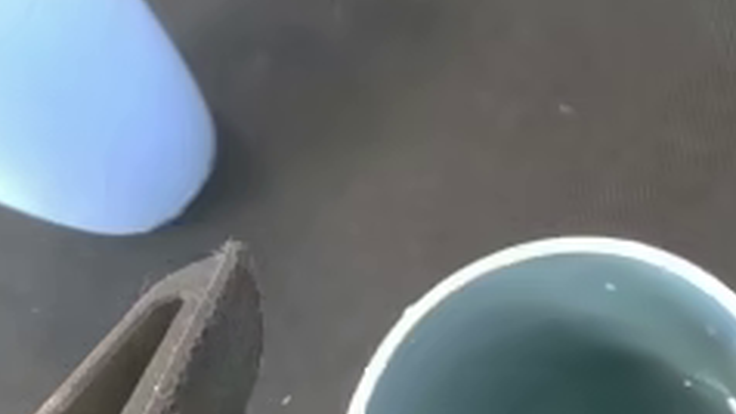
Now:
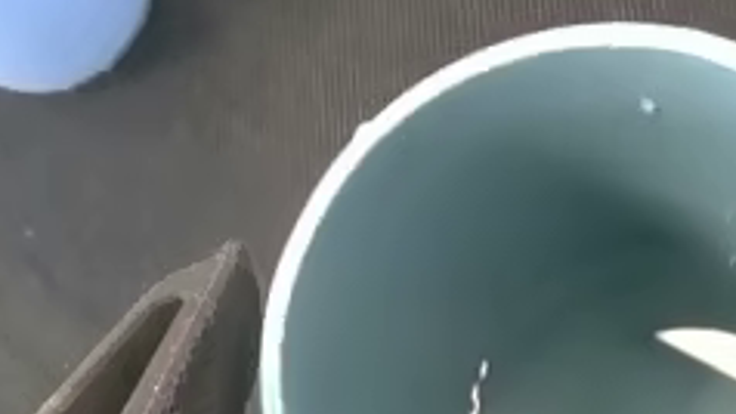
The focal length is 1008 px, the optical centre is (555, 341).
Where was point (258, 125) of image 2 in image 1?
[303, 263]
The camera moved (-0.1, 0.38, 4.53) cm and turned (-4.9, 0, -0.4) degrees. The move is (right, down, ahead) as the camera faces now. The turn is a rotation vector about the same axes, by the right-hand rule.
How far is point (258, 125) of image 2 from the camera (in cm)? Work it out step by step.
Same point in image 1: (303, 263)
Lens distortion: small
Without the rotation = (303, 263) rotated by (4.9, 0, 0.4) degrees = (301, 174)
Shift in y = 174 - 125 = 49 px
Pixels from centre = 174 - 341 = -167 px
Depth = (focal length * move down - pixels from centre * move ahead) / shift = (1008 * 0.38 - (-167) * 4.53) / 49 = (383.04 - (-756.51)) / 49 = 1139.55 / 49 = 23.3 cm
